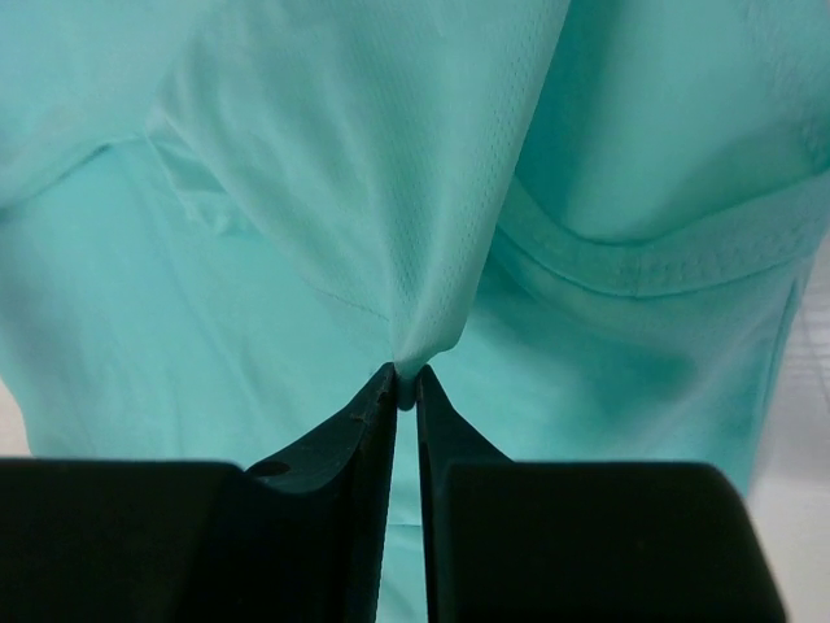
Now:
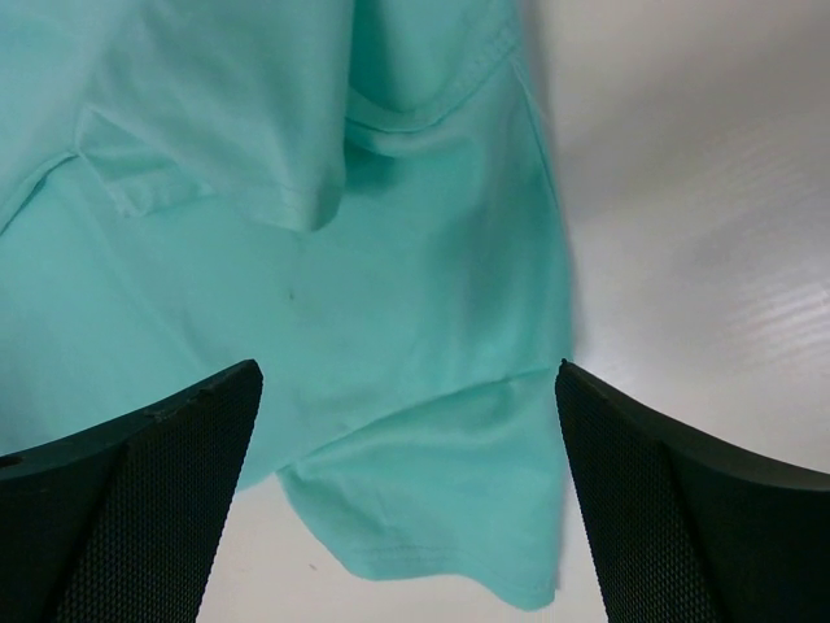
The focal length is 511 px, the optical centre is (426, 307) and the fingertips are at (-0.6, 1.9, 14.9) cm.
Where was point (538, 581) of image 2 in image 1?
out of view
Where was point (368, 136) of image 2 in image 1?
[523, 266]
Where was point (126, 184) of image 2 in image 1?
[200, 199]
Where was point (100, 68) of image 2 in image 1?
[182, 63]
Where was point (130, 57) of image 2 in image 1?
[218, 71]
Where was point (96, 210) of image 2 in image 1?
[163, 202]
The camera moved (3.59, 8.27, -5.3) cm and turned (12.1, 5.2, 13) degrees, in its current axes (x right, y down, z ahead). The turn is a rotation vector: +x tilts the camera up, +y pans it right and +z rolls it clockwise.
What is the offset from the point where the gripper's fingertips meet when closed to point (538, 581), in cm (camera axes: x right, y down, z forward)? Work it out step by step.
In image 1: out of view, so can't triangulate
Estimated depth ≈ 25.6 cm
Right of the camera = (x - centre x) * depth / focal length = (538 - 426) * 25.6 / 511 = 5.6 cm
Down from the camera = (y - centre y) * depth / focal length = (581 - 307) * 25.6 / 511 = 13.7 cm
Offset = (right, down, depth) - fingertips = (5.6, 13.7, 25.6) - (-0.6, 1.9, 14.9) = (6.2, 11.8, 10.7) cm
Between the fingers? no
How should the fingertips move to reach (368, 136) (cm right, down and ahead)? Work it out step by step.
In image 1: (523, 266)
Lens distortion: small
With the camera's turn undone = (523, 266) rotated by (-12.1, -5.2, -13) degrees = (477, 358)
Disparity in y = 358 - 136 = 222 px
Pixels from centre = 358 - 307 = 51 px
Depth = (focal length * move down - pixels from centre * move ahead) / disparity = (511 * 8.27 - 51 * (-5.3)) / 222 = (4225.97 - (-270.3)) / 222 = 4496.27 / 222 = 20.3 cm
Right of the camera = (x - centre x) * depth / focal length = (368 - 426) * 20.3 / 511 = -2.3 cm
Down from the camera = (y - centre y) * depth / focal length = (136 - 307) * 20.3 / 511 = -6.8 cm
Offset = (right, down, depth) - fingertips = (-2.3, -6.8, 20.3) - (-0.6, 1.9, 14.9) = (-1.7, -8.7, 5.4) cm
Between the fingers? no
